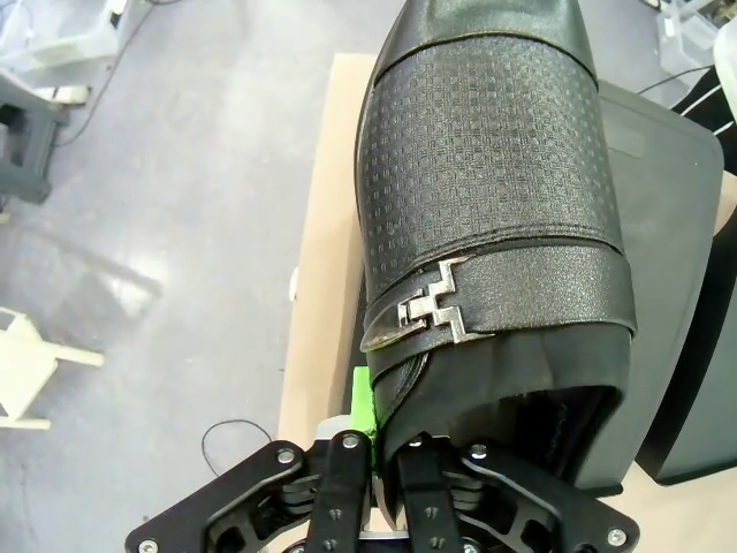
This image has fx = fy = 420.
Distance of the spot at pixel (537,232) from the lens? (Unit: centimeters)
9.4 cm

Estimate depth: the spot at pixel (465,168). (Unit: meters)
0.100 m

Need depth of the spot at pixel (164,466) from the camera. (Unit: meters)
1.119 m

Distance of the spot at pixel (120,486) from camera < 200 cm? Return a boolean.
True

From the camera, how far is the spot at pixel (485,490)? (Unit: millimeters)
96 mm

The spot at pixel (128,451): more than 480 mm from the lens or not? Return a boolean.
True

